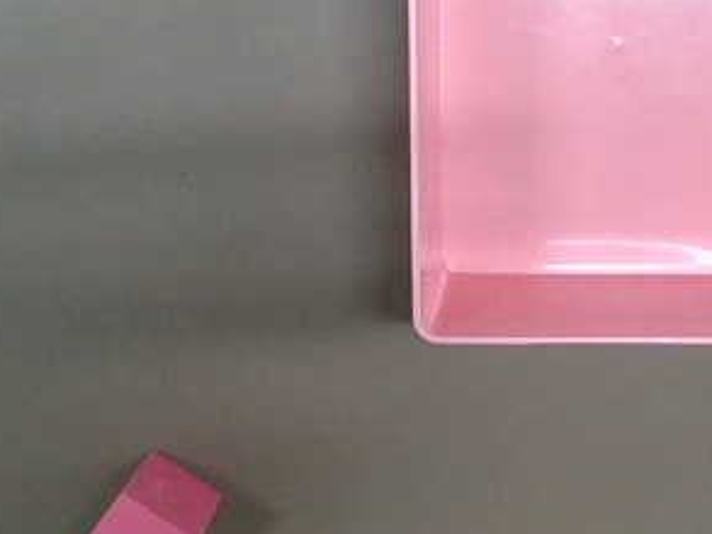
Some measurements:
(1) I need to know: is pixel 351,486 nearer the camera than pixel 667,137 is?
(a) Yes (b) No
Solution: (b)
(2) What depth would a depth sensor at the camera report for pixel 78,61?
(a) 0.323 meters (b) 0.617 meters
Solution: (b)
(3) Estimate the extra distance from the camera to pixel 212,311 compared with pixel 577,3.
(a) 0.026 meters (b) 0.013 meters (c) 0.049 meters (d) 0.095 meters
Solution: (d)
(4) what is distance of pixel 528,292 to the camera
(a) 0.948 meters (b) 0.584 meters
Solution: (b)
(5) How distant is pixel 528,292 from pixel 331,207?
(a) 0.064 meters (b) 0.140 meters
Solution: (b)
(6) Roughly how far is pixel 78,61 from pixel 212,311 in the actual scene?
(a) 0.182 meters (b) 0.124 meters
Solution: (a)
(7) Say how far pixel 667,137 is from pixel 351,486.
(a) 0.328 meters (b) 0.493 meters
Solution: (a)
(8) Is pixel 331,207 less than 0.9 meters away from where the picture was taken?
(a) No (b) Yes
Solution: (b)
